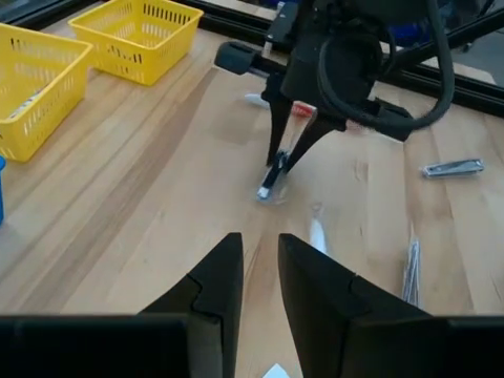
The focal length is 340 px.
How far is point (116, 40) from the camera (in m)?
0.38
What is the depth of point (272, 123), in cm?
32.2
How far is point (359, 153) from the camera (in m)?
0.40
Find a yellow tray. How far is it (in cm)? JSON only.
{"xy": [138, 30], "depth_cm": 51.0}
